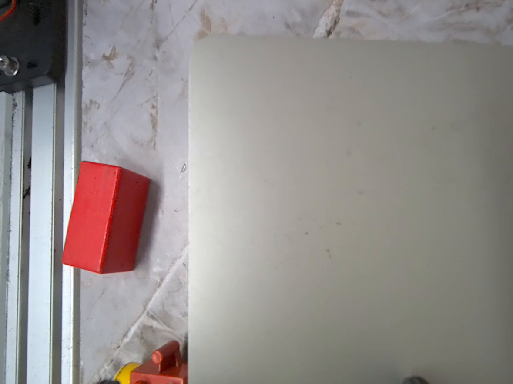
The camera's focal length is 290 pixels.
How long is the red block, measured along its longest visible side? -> Probably 5.7 cm.
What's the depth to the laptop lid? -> Estimated at 10.4 cm.
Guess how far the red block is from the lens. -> 16.6 cm or so.
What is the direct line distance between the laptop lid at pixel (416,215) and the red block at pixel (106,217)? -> Best guess: 15.6 cm.
